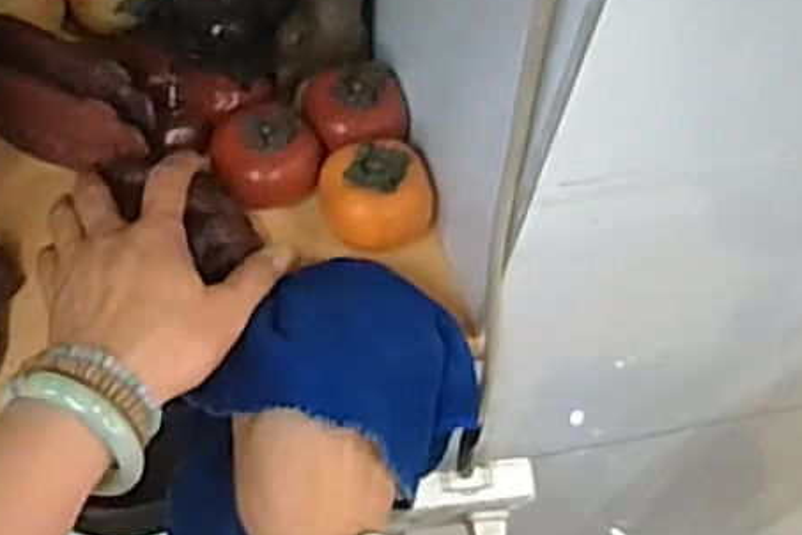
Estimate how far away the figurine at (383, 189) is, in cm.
57.2
